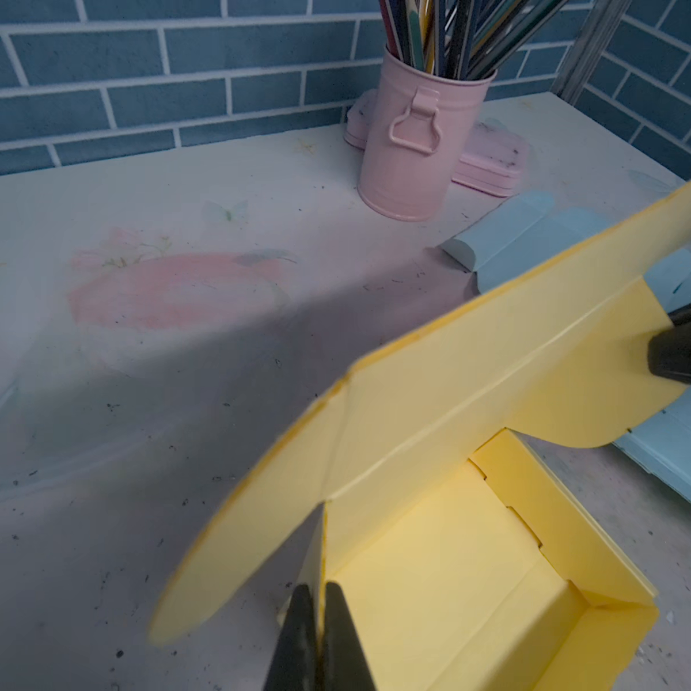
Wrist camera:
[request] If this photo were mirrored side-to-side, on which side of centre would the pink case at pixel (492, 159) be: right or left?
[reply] Left.
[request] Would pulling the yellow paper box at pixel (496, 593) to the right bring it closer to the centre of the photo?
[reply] No.
